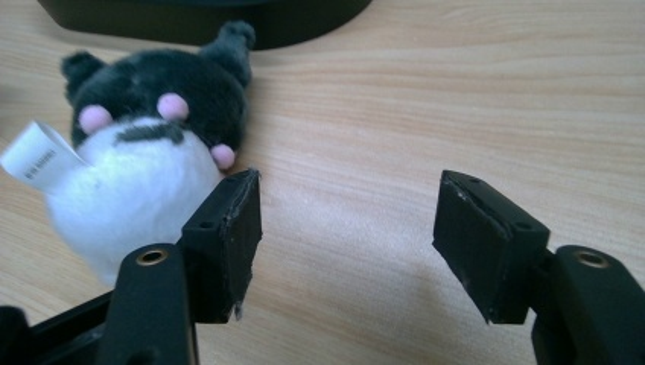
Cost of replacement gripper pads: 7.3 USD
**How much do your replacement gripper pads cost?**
They cost 7.3 USD.

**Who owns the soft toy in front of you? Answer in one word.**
Unknown

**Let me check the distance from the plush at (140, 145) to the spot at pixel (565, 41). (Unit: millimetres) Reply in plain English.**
They're about 209 mm apart.

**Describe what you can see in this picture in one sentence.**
A small black and white plush toy with pink dots lies on a light wood-grain surface beside my open black gripper jaws, with part of a dark object at the top edge.

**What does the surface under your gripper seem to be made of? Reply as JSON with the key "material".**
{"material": "wood or wood-look laminate"}

